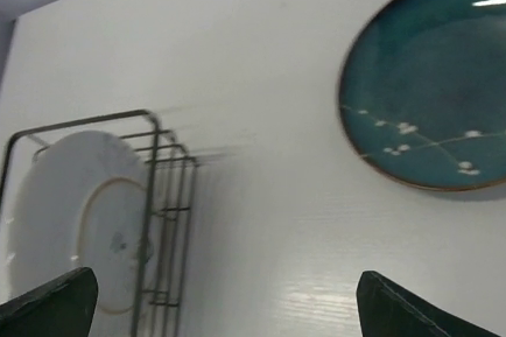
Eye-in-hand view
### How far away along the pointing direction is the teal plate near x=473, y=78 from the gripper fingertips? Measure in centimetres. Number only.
27.8

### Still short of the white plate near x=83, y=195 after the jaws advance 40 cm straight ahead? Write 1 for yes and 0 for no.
0

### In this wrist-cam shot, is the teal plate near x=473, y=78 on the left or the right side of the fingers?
right

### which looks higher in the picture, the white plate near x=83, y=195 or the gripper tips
the white plate near x=83, y=195

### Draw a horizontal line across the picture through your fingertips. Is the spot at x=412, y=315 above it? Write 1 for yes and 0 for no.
0

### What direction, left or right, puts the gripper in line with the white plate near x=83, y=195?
left

